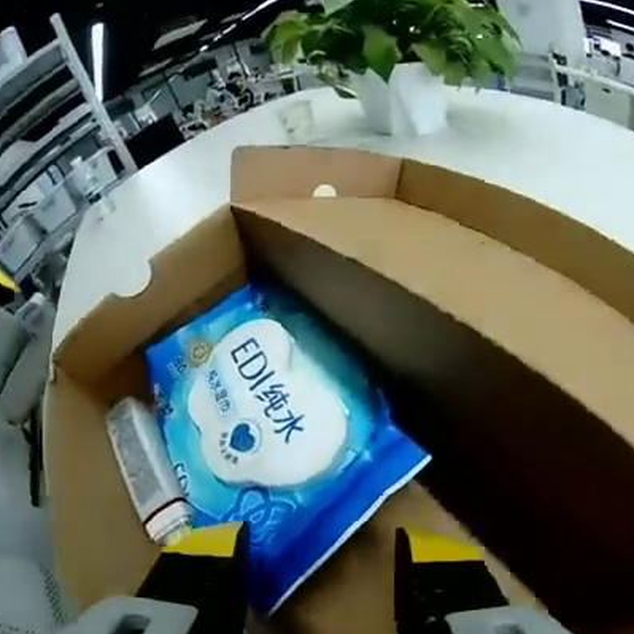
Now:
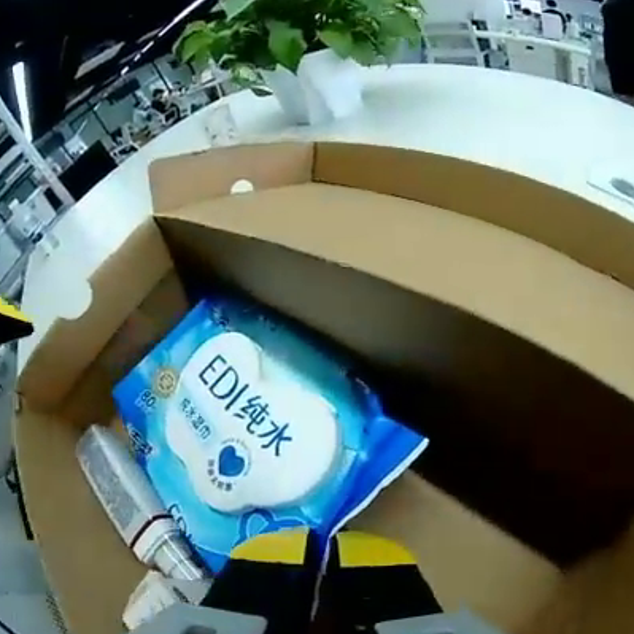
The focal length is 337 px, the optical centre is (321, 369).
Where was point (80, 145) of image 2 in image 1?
[149, 114]
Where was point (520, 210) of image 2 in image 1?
[593, 268]
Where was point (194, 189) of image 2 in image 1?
[275, 185]
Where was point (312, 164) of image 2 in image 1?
[397, 181]
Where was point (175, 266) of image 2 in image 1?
[244, 259]
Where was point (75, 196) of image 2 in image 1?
[138, 163]
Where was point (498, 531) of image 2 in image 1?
[518, 583]
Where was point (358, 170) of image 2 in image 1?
[440, 195]
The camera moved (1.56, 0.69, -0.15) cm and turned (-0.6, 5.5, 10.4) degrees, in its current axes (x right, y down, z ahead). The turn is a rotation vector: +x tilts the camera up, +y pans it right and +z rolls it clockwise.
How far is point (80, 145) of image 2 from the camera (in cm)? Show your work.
In image 1: (149, 114)
Lens distortion: too large to triangulate
Estimated depth ≈ 341.5 cm
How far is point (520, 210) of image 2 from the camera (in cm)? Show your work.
In image 1: (593, 268)
Lens distortion: too large to triangulate
Estimated depth ≈ 16.8 cm
